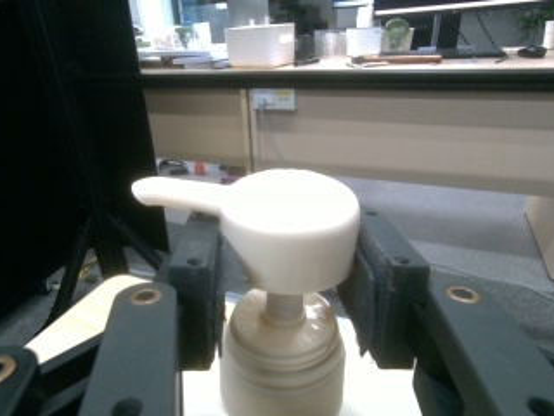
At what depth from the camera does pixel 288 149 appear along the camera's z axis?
1609 mm

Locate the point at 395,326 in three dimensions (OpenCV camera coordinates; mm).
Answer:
(24, 24, 79)

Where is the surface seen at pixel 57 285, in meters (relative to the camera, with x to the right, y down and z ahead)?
(-0.912, 0.321, 1.496)

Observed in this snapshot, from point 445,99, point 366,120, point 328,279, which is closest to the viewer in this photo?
point 328,279

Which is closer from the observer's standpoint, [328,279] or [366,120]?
[328,279]

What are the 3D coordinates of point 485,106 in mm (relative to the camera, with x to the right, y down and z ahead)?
(665, -325, 1253)

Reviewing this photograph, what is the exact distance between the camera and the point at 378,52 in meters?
1.626

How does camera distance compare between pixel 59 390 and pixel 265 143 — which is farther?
pixel 265 143

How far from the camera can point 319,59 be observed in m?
1.557

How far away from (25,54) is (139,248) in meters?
0.734

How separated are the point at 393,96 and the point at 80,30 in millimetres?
1042

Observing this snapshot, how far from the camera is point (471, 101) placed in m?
1.260

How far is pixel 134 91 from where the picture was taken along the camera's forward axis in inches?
44.32

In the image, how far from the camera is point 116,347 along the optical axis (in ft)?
0.180

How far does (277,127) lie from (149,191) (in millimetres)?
1507

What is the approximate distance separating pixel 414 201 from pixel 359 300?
2.108 m

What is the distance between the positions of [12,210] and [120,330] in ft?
4.670

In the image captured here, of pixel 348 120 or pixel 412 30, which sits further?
pixel 412 30

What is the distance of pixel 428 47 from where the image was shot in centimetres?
166.6

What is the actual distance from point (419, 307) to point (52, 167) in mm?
1487

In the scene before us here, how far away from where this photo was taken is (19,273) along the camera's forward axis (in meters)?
1.268

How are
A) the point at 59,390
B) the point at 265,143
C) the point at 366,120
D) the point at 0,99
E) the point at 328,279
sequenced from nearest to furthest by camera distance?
the point at 59,390, the point at 328,279, the point at 0,99, the point at 366,120, the point at 265,143

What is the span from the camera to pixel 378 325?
8.0 centimetres
